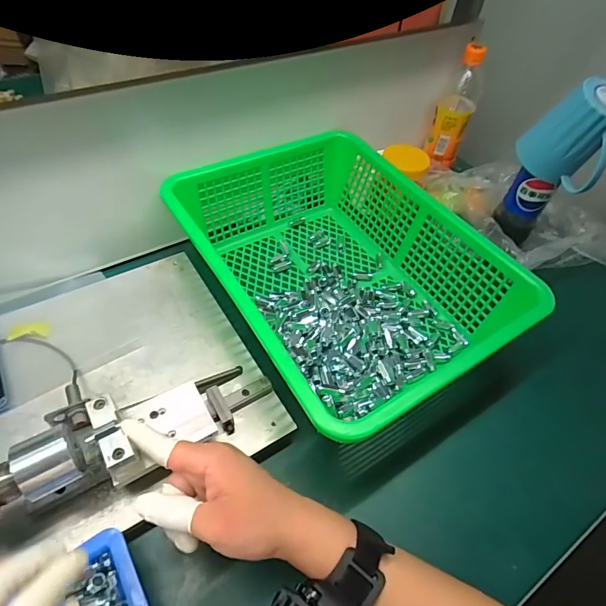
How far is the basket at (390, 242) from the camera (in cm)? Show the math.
Edge pixels: (209, 165), (383, 428)
Real size ≈ 39.8 cm
Apparent size = √((383 - 209)² + (428 - 165)²) = 315 px
Focal length ≈ 410 px
Depth = focal length · real size / apparent size = 410 · 39.8 / 315 = 51.8 cm
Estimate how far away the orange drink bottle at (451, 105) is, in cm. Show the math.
Edge pixels: (482, 44), (432, 166)
Real size ≈ 22.2 cm
Apparent size = √((482 - 432)² + (166 - 44)²) = 132 px
Depth = focal length · real size / apparent size = 410 · 22.2 / 132 = 69.0 cm
